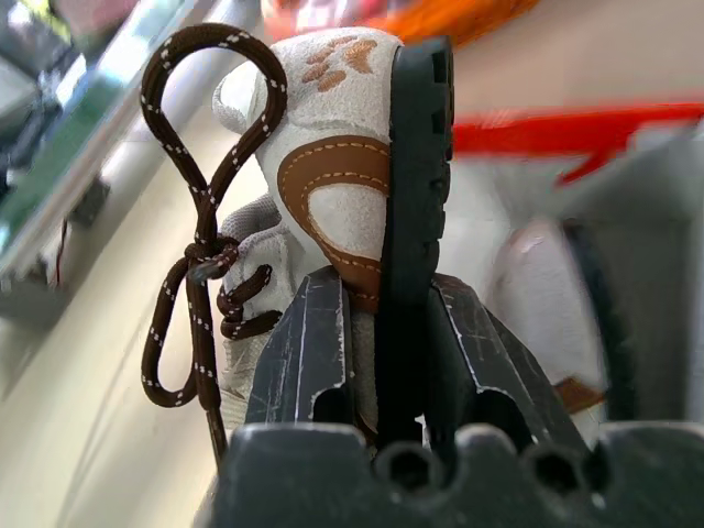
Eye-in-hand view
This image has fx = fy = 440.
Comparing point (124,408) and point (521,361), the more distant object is point (124,408).
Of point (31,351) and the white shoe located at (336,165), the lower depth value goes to the white shoe located at (336,165).
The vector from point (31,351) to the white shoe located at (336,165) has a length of 43 cm.
